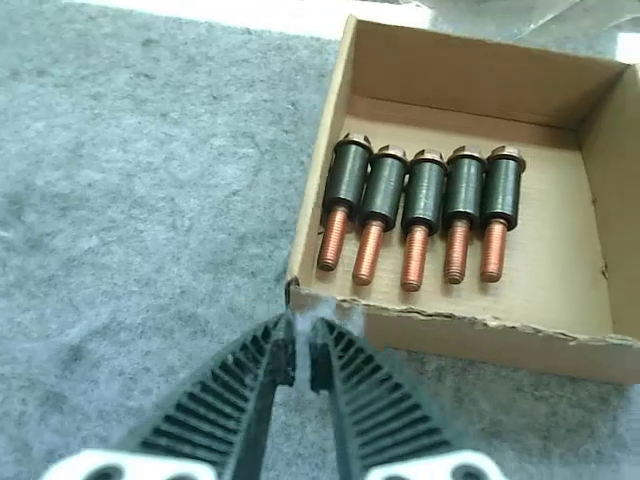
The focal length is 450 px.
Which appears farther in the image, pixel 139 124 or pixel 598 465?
pixel 139 124

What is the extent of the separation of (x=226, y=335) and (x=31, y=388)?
0.248ft

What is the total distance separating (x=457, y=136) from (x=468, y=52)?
45 mm

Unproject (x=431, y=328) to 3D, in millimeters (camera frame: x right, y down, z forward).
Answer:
(36, 31, 162)

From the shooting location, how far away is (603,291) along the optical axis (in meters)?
0.215

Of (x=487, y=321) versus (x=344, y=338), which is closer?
(x=344, y=338)

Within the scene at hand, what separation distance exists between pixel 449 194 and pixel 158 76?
0.182 meters

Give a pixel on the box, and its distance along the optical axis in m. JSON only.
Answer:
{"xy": [470, 80], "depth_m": 0.249}

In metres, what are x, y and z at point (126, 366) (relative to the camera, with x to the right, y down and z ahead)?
(-0.082, 0.051, 0.182)

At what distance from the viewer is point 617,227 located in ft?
0.717

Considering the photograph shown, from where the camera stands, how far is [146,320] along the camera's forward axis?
192 mm

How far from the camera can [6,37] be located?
275 mm

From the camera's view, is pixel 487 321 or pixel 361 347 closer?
pixel 361 347

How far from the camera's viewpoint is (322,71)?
0.281 metres

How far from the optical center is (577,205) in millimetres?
240

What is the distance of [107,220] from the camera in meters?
0.215

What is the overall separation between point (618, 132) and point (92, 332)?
0.870ft

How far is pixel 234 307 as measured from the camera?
7.80 inches
